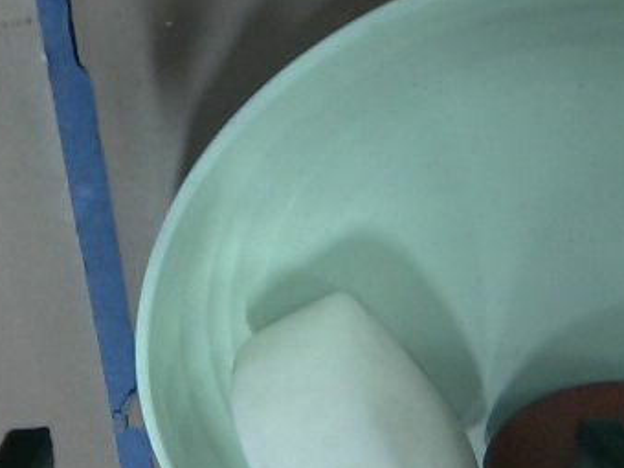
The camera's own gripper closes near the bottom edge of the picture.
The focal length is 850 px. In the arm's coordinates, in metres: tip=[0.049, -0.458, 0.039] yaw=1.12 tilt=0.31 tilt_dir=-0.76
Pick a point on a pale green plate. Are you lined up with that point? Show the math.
Pale green plate: at (553, 158)
Spot straight below the gripper: (312, 303)
Error right in the image ≈ 0.051 m
Error up in the image ≈ 0.038 m
Image right, in the arm's axes = (cos(yaw), sin(yaw)) = (cos(1.12), sin(1.12)) = (0.436, 0.900)
Image up, in the arm's axes = (-sin(yaw), cos(yaw)) = (-0.900, 0.436)
Move = error right * image right + error up * image up = 0.051 * (0.436, 0.900) + 0.038 * (-0.900, 0.436) = (-0.012, 0.062) m
New position = tip + move = (0.049, -0.458) + (-0.012, 0.062) = (0.037, -0.396) m
Length of the move = sqrt((-0.012)^2 + 0.062^2) = 0.063 m
Lined up (within 0.02 m)? 0.063 >= 0.02, so no
